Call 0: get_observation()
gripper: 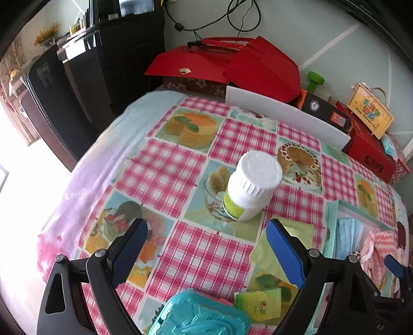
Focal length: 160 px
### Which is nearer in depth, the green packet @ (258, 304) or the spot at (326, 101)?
The green packet @ (258, 304) is closer.

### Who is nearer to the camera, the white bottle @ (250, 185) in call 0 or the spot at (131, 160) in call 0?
The closer one is the white bottle @ (250, 185) in call 0.

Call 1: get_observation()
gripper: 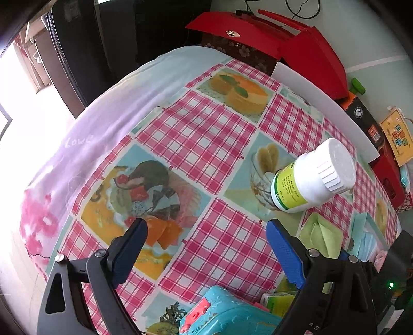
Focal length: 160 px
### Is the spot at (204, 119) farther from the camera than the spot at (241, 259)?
Yes

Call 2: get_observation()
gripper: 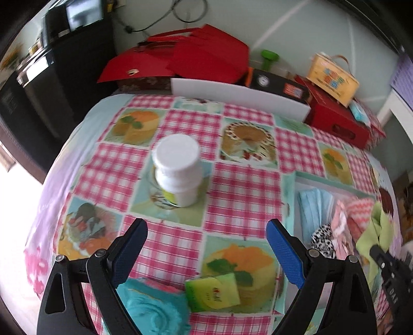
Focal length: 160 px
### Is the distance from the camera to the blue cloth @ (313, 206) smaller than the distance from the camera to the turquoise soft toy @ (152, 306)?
No

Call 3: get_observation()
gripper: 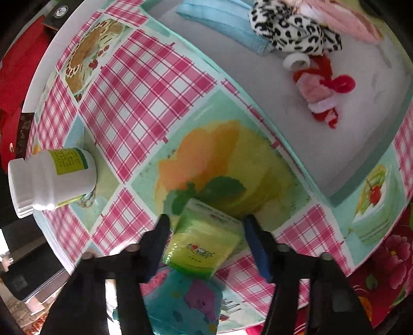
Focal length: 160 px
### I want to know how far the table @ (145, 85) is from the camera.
The depth is 113 mm.

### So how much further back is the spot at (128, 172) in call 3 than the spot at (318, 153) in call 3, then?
Just about 38 mm.

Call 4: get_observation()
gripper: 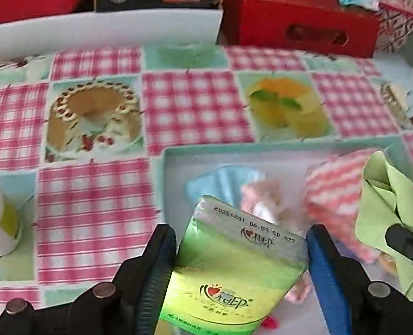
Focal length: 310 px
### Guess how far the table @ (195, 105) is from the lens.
361 mm, roughly.

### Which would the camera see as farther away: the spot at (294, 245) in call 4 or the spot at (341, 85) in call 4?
The spot at (341, 85) in call 4 is the more distant one.

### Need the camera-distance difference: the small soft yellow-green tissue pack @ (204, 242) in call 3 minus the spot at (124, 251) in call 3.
Approximately 35 mm.

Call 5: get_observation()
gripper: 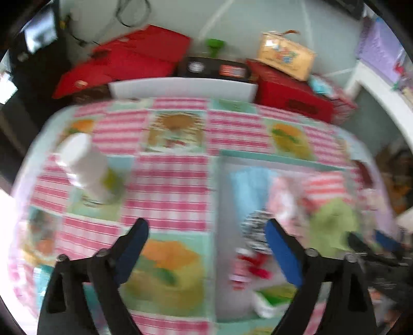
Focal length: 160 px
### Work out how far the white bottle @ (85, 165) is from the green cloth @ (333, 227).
They're about 321 mm apart.

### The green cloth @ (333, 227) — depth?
Close to 160 mm.

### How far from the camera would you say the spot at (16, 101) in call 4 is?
321 mm.

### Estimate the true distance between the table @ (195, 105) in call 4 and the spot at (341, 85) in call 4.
Straight line: 238 mm.

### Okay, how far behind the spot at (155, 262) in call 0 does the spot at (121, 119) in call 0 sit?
The gap is 143 mm.

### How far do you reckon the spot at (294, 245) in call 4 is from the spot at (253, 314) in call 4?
I'd say 33 mm.

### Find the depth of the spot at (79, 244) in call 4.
261 mm, roughly.

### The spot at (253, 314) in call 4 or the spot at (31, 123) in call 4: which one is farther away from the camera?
Looks like the spot at (31, 123) in call 4.

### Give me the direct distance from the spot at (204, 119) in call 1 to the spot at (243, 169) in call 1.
approx 89 mm

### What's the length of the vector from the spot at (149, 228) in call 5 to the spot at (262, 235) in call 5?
Around 140 mm.

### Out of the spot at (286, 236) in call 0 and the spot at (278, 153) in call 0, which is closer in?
Going with the spot at (286, 236) in call 0.

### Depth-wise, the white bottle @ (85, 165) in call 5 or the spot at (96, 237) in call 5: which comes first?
Should be the white bottle @ (85, 165) in call 5.

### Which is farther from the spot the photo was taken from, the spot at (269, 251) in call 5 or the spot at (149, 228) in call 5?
The farther one is the spot at (149, 228) in call 5.

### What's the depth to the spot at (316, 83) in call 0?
Estimated at 422 mm.

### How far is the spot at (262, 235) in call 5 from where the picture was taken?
The camera is 160 mm from the spot at (262, 235) in call 5.

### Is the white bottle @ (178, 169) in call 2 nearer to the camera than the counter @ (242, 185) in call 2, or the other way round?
I'd say the white bottle.

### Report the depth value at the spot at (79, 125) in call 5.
It's roughly 279 mm from the lens.

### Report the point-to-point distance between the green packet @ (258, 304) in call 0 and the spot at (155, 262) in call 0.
Roughly 148 mm in a straight line.

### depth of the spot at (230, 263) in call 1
It's roughly 154 mm from the lens.

